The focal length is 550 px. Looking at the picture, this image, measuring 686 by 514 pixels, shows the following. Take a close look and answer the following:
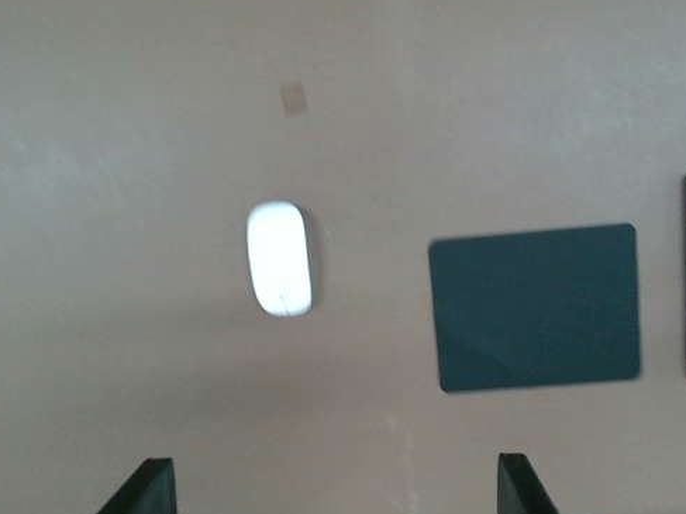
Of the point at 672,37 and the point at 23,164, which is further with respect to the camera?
the point at 23,164

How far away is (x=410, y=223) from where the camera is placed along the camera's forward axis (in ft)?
1.813

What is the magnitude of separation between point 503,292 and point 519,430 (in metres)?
0.148

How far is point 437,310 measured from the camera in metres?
0.558

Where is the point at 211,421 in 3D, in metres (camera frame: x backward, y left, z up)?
(-0.605, 0.143, -0.181)

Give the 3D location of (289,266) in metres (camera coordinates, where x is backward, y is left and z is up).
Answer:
(-0.563, 0.054, -0.010)

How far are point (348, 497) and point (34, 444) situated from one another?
0.363 metres

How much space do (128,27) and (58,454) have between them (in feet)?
1.560

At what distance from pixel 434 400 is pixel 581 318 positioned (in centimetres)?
17.2

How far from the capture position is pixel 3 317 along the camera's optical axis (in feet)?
2.046

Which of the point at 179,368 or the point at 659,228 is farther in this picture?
the point at 179,368

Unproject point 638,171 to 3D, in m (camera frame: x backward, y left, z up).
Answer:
(-0.516, -0.290, 0.084)

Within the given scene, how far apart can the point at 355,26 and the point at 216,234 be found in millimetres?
254

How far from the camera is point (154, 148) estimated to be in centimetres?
58.0

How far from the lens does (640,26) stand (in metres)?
0.502

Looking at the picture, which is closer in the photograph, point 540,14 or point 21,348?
point 540,14

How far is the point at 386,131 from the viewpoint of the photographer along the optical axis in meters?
0.546

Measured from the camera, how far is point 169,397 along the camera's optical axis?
60.8 centimetres

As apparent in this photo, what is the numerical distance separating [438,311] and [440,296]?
0.016 metres

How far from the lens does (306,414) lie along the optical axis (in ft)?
1.935

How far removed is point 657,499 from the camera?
1.802 ft
